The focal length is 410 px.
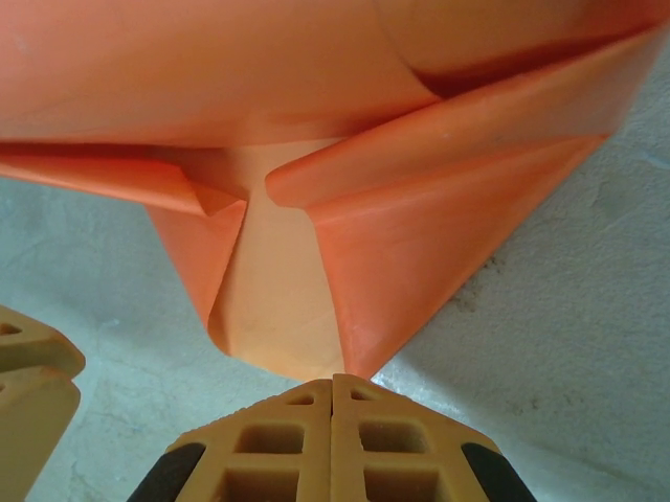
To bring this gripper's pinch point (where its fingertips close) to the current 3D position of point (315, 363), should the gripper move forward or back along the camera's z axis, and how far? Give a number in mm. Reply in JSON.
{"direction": "forward", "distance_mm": 29}

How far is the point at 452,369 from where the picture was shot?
0.332 ft

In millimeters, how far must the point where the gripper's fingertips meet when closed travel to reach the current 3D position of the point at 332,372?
26

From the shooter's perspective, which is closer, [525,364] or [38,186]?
[525,364]

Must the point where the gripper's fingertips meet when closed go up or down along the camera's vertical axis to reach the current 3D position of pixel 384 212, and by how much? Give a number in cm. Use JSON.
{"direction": "up", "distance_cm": 4.3}

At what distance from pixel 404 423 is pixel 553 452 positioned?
0.145 feet

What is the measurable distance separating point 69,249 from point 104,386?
0.067m

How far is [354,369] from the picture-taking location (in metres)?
0.113

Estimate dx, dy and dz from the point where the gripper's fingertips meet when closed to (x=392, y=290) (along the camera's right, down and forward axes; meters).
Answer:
(0.014, -0.023, 0.011)

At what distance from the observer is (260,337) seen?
134 millimetres

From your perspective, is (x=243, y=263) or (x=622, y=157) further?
(x=243, y=263)

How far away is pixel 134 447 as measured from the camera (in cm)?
18.4

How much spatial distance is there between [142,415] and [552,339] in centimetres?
16.6

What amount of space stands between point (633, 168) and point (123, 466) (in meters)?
0.226

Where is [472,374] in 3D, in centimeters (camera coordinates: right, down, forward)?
(3.4, 3.0, 9.9)

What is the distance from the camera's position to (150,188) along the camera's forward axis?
0.381ft

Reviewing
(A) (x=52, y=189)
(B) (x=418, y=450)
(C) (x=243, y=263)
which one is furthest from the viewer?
(A) (x=52, y=189)

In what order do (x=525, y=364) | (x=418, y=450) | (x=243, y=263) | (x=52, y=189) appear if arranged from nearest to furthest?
(x=418, y=450), (x=525, y=364), (x=243, y=263), (x=52, y=189)

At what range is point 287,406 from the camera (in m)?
0.076

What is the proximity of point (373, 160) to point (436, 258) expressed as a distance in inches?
1.12

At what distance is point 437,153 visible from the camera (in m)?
0.083

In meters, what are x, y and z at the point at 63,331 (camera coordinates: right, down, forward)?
(-0.137, 0.042, 0.207)

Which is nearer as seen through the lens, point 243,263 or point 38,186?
point 243,263

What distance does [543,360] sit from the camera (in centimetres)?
9.0

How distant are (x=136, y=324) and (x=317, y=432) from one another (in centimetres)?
13.1

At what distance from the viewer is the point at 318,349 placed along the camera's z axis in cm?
12.2

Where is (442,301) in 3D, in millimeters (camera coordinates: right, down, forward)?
(26, 13, 99)
